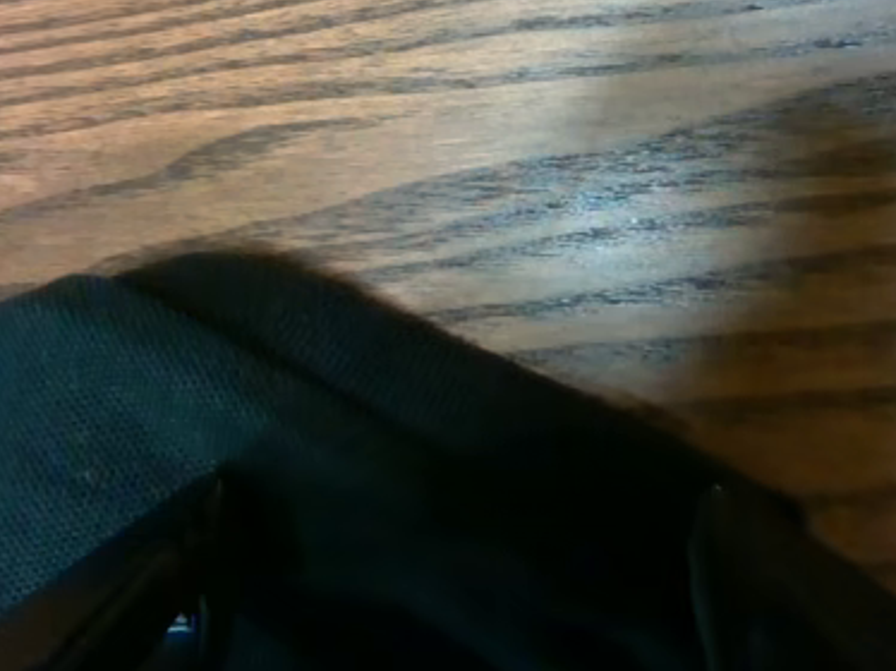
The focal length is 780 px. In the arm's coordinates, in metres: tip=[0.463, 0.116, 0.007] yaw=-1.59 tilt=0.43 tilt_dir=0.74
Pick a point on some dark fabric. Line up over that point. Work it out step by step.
Dark fabric: pixel (473, 506)
Where the gripper would land: (469, 509)
Error right in the image ≈ 0.000 m
Error up in the image ≈ 0.000 m
Image right, in the arm's axes = (cos(yaw), sin(yaw)) = (cos(-1.59), sin(-1.59)) = (-0.019, -1.000)
Image up, in the arm's axes = (-sin(yaw), cos(yaw)) = (1.000, -0.019)
Move = error right × image right + error up × image up = 0.000 × (-0.019, -1.000) + 0.000 × (1.000, -0.019) = (0.000, 0.000) m
Target = tip + move = (0.463, 0.116) + (0.000, 0.000) = (0.463, 0.116) m
Distance to move = √(0.000² + 0.000²) = 0.000 m
Lined up already (within 0.02 m)? 0.000 < 0.02, so yes
